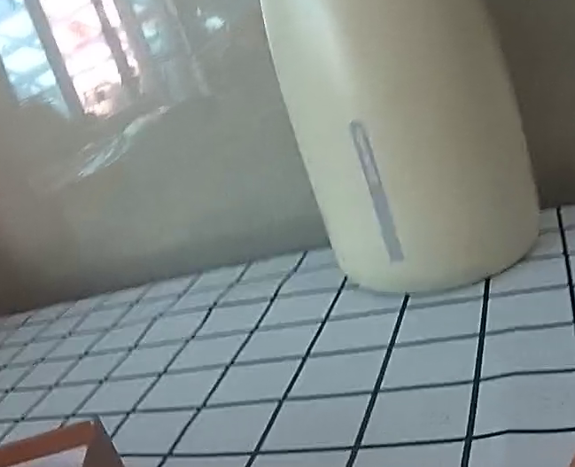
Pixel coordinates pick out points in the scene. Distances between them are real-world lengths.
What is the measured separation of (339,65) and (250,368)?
172mm

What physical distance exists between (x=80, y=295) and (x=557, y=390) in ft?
1.683

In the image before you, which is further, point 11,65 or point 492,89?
point 11,65

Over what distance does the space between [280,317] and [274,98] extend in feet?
0.625

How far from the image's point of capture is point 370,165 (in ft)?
1.150

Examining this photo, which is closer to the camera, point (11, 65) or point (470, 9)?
point (470, 9)

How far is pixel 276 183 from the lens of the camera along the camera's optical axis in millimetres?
541

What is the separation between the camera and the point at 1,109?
1.982 ft

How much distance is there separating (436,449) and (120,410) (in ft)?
0.647

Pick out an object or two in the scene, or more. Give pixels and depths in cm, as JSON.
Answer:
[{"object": "cream thermos jug", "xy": [397, 124], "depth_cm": 34.4}, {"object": "checked tablecloth", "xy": [363, 390], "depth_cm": 30.2}]

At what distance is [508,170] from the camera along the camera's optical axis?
14.29 inches

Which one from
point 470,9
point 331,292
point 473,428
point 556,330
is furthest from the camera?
point 331,292

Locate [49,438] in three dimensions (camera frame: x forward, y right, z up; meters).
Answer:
(0.255, -0.100, -0.083)

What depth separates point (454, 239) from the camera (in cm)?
35.7

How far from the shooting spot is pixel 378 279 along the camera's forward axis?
1.253 ft

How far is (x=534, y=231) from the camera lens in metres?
0.381

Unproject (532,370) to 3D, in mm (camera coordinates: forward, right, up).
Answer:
(272, 108, -56)

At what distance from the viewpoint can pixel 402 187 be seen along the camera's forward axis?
13.84 inches
